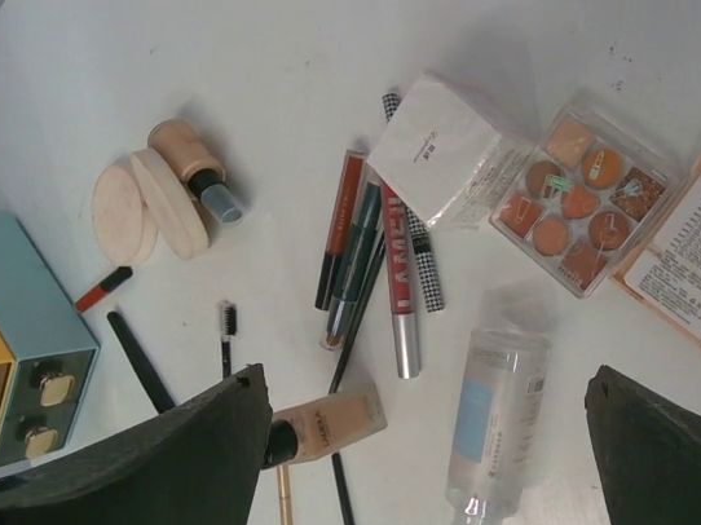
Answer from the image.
To be horizontally centred in the photo, the palette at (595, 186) would need to move left.
For the tan foundation bottle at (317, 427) to line up with the gripper, a person would need to move it in this view to the right.
In image terms, the vertical direction the tan foundation bottle must move to reach the palette is up.
